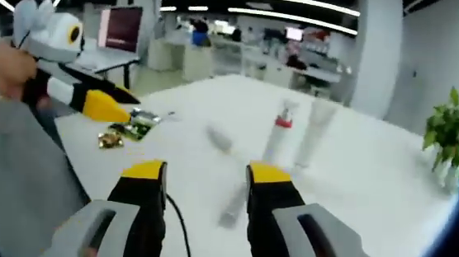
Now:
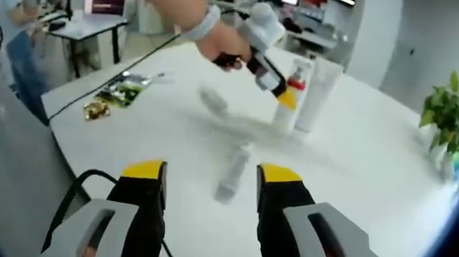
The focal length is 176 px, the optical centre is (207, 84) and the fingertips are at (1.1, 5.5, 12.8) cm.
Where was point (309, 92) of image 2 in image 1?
[308, 130]
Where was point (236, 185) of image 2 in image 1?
[237, 212]
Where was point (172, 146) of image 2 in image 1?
[180, 178]
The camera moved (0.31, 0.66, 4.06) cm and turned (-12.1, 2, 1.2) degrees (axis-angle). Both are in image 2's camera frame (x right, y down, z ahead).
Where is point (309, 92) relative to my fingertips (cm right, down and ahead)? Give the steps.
Same point in image 1: (308, 130)
Lens distortion: too large to triangulate
Depth by eye ≈ 29.2 cm
Right of the camera ≈ 19.3 cm
Down from the camera ≈ 1.6 cm
From the fingertips = (right, down, depth) - fingertips = (19.3, 1.6, 29.2) - (1.1, 5.5, 12.8) = (18.2, -3.9, 16.4) cm
Is that point where the fingertips would close? no
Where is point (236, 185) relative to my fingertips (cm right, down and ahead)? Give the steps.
Same point in image 1: (237, 212)
Lens distortion: too large to triangulate
Depth by eye ≈ 21.4 cm
Right of the camera ≈ 4.0 cm
Down from the camera ≈ 14.3 cm
From the fingertips = (right, down, depth) - fingertips = (4.0, 14.3, 21.4) - (1.1, 5.5, 12.8) = (2.9, 8.8, 8.6) cm
Is that point where the fingertips would close? no
